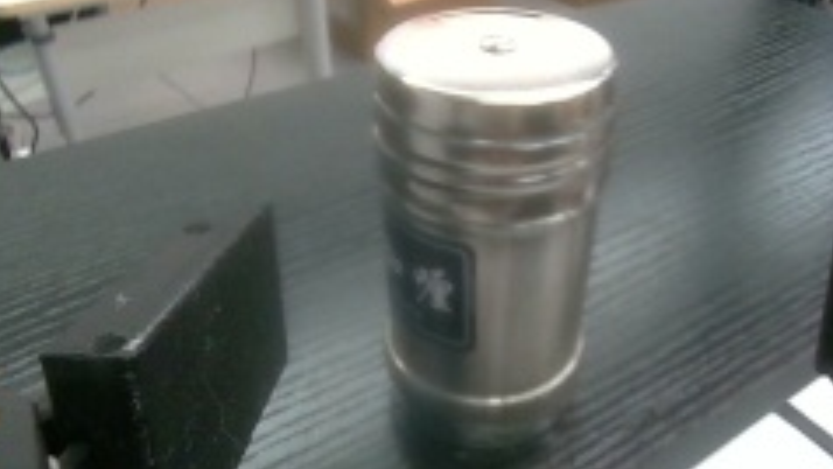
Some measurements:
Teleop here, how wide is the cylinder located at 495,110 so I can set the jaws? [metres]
0.035 m
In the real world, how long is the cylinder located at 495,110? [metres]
0.084 m
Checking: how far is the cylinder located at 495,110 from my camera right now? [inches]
4.4 in
